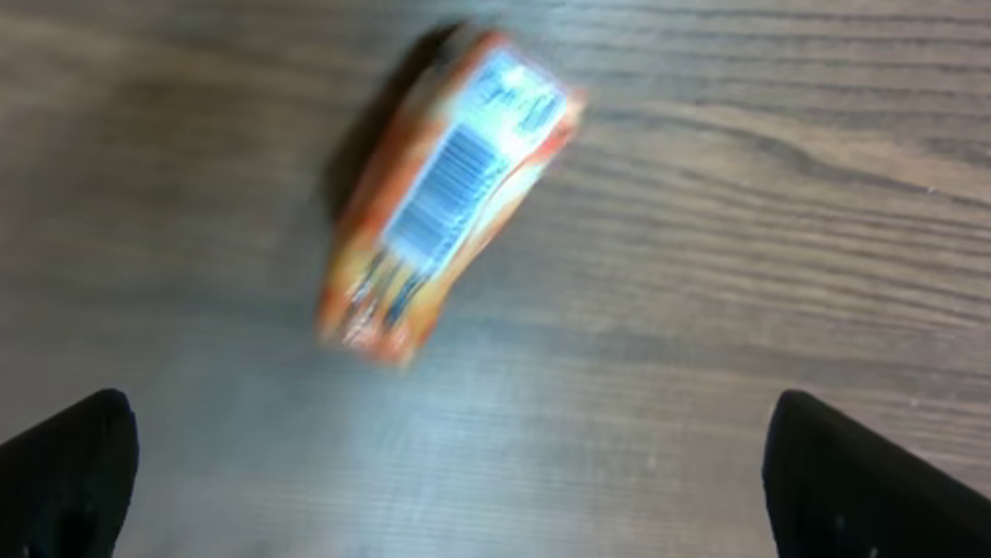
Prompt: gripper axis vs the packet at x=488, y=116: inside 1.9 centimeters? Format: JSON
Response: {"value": false}

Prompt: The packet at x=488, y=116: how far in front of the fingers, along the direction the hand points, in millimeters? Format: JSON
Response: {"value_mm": 52}

